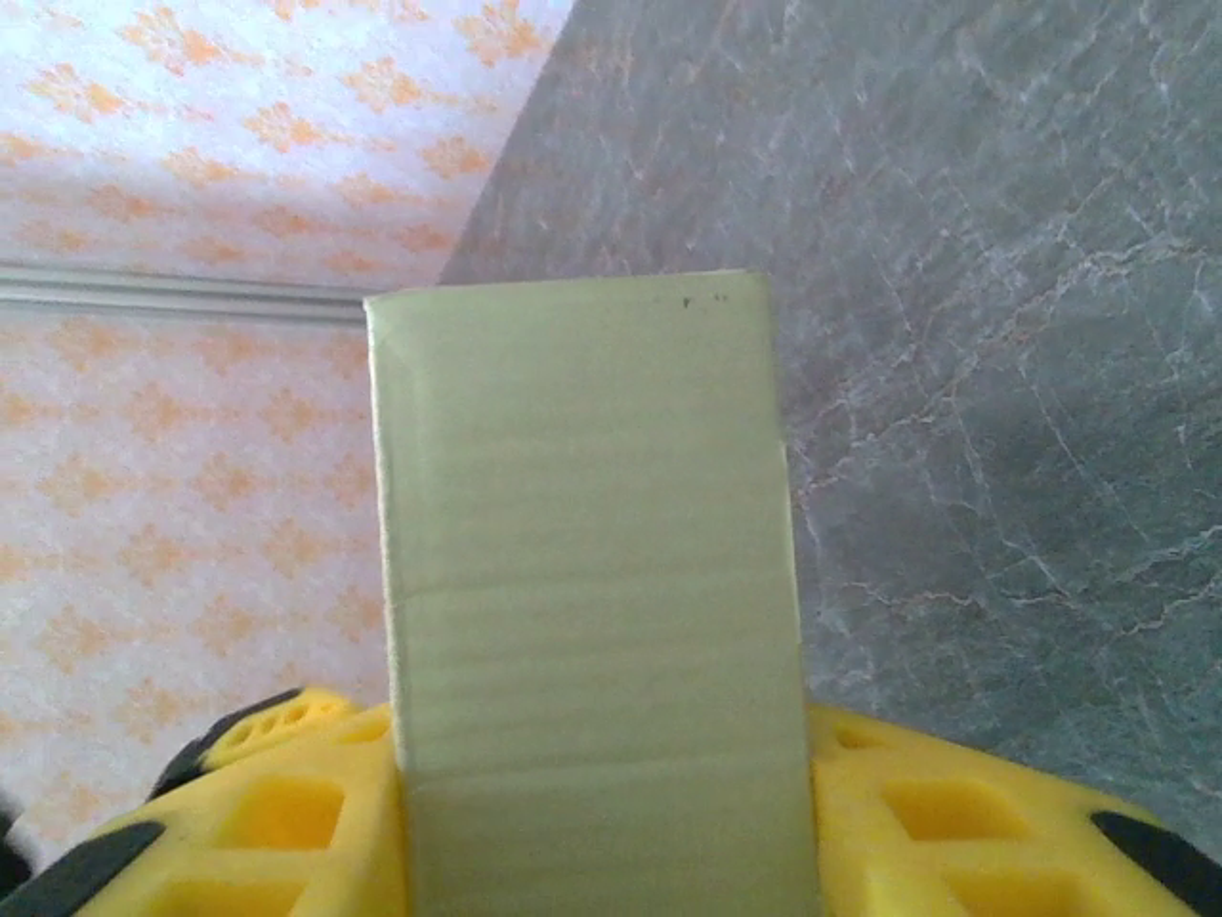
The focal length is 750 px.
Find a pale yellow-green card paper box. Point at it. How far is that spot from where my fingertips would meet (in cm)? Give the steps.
Where the fingertips would meet: pixel (621, 733), depth ≈ 9.3 cm
Pale yellow-green card paper box: pixel (592, 597), depth ≈ 7.1 cm
Ahead = object depth - fingertip depth = 7.1 - 9.3 = -2.2 cm
Right of the fingertips ≈ -0.3 cm
Down from the fingertips ≈ -2.1 cm
Straight-line distance = √(ahead² + right² + down²) = √((-2.2)² + (-0.3)² + (-2.1)²) = 3.1 cm
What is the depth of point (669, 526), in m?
0.072
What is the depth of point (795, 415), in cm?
26.1
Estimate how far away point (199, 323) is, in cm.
77.0
